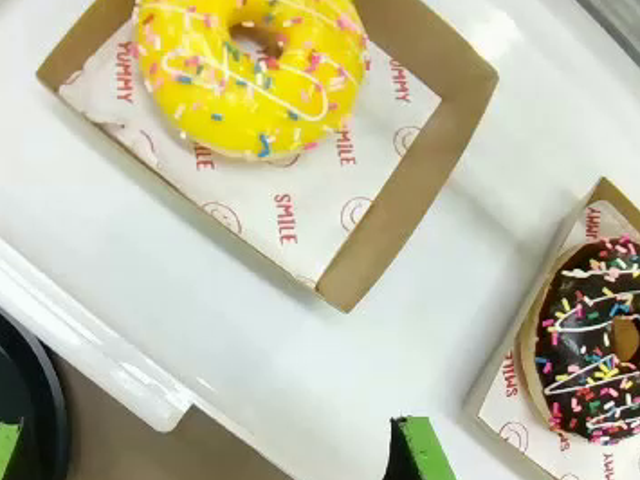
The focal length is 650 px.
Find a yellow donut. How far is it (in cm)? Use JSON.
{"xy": [244, 105], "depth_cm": 23.2}
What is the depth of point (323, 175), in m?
0.269
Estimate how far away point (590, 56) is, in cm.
31.8
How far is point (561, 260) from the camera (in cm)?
26.4
